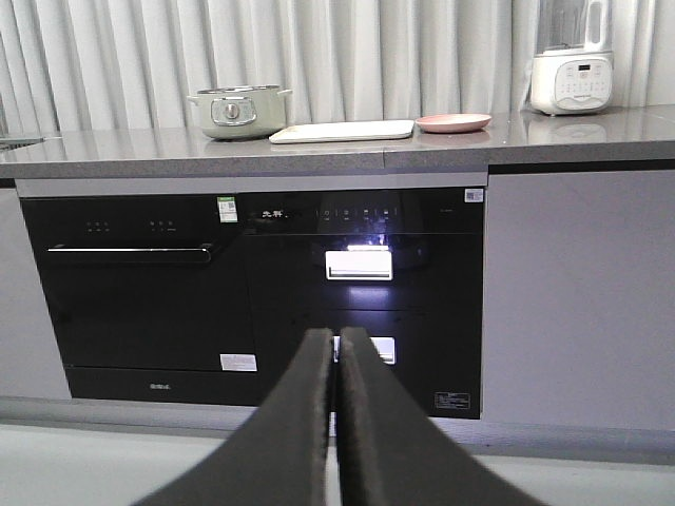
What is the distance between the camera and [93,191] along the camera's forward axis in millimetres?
1329

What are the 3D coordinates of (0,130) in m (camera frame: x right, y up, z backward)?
(-1.285, 0.405, -2.006)

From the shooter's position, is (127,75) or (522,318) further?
(127,75)

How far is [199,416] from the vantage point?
1.54 meters

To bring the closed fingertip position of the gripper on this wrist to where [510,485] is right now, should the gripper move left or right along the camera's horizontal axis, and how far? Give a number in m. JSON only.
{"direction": "right", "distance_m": 0.021}

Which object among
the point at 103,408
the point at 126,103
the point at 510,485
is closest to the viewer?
the point at 510,485

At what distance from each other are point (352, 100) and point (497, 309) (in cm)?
88.8

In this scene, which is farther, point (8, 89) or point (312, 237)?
point (8, 89)

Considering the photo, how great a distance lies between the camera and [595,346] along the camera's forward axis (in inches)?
49.31

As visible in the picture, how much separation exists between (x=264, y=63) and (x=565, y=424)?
1417mm

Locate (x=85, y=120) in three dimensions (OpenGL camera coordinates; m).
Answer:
(-0.950, 0.437, -1.988)

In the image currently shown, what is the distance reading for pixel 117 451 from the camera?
151.5 centimetres

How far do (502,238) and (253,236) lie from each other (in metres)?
0.60

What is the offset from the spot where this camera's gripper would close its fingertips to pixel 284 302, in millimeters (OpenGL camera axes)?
(-138, -142, -1234)

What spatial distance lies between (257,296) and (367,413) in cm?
130.3

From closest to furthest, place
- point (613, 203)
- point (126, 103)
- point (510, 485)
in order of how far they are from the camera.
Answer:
1. point (510, 485)
2. point (613, 203)
3. point (126, 103)

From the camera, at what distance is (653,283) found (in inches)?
46.33

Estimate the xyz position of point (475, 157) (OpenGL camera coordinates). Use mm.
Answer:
(299, 171, -1138)

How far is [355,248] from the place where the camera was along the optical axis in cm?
127.1

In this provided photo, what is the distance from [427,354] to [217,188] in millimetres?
674

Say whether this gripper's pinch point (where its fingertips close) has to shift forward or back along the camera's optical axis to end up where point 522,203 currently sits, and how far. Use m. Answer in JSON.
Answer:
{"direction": "forward", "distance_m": 1.044}

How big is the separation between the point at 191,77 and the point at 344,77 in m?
0.54

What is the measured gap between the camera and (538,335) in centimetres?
126.8

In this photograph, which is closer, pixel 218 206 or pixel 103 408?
pixel 218 206

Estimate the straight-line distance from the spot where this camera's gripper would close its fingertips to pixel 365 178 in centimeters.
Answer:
109.9

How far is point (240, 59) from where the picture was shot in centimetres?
180.9

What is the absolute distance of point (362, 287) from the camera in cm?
130.3
